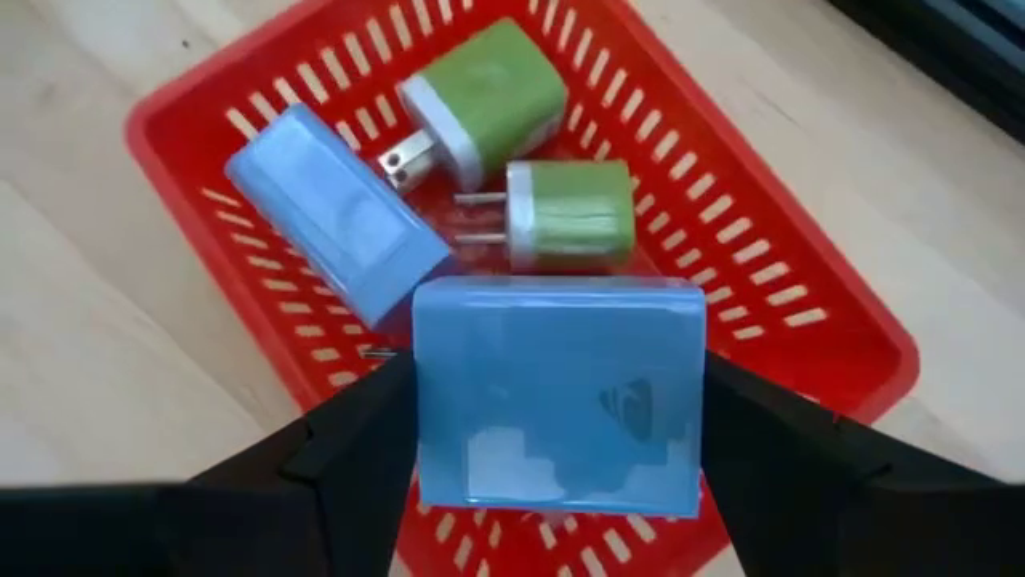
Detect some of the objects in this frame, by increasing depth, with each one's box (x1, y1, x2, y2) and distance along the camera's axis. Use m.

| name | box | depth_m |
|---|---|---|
| red plastic basket | [128, 0, 918, 575] | 0.135 |
| green usb charger | [455, 160, 636, 269] | 0.140 |
| green usb charger | [378, 18, 567, 192] | 0.143 |

